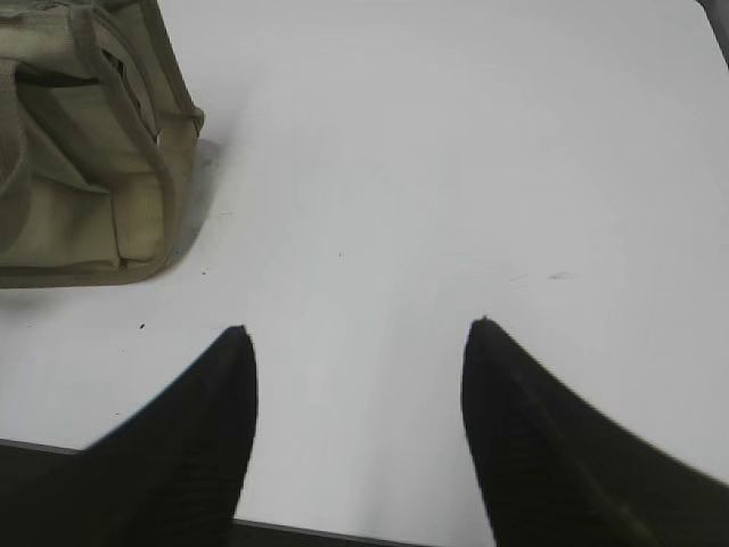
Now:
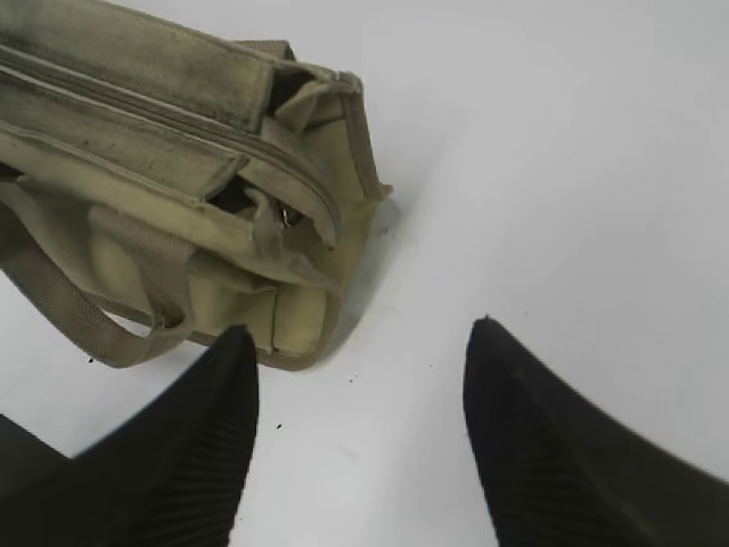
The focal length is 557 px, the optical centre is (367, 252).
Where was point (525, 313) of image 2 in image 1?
[343, 190]
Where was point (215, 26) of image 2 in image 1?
hidden
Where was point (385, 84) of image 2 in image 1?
[183, 63]
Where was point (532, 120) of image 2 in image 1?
[312, 67]
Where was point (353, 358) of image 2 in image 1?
[202, 258]
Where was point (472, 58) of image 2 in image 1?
[253, 36]
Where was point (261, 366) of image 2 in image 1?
[109, 288]
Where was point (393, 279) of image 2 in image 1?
[225, 193]
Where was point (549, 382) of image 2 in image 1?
on the gripper
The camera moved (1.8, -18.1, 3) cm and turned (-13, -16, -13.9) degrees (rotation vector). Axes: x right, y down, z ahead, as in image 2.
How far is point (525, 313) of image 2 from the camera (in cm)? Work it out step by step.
In image 1: (343, 190)
Lens distortion: small
Corrected for the turn = (343, 190) rotated by (13, 16, 13.9) degrees = (537, 68)
Parallax in y = 68 - 313 = -245 px
Pixels from centre = 68 - 252 = -184 px
Depth = (focal length * move down - pixels from centre * move ahead) / parallax = (557 * (-18.1) - (-184) * 3) / (-245) = (-10081.7 - (-552)) / (-245) = -9529.7 / (-245) = 38.9 cm
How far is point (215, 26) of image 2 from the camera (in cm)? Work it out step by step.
In image 1: hidden, so can't triangulate
Depth ~ 52.7 cm
